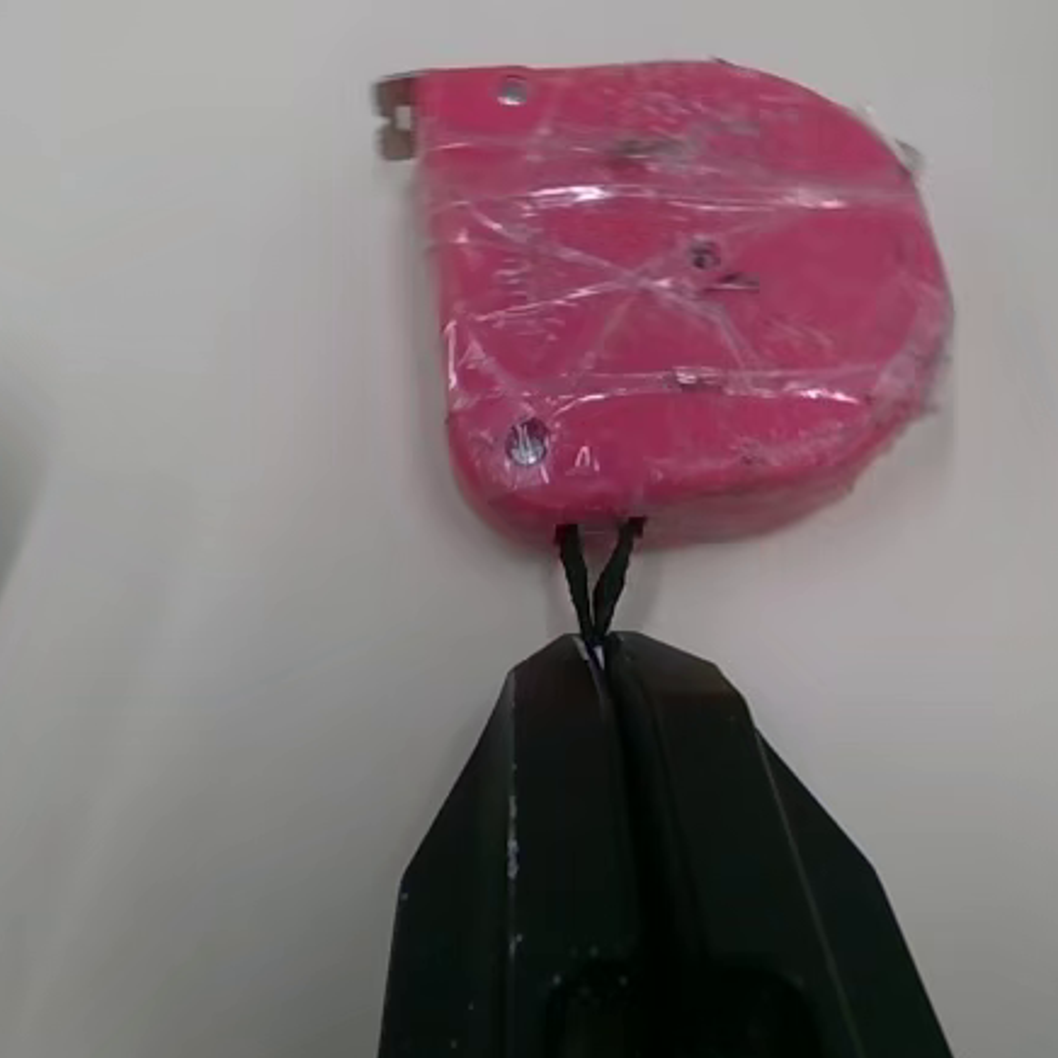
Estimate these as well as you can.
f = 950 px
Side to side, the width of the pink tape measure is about 57 mm.
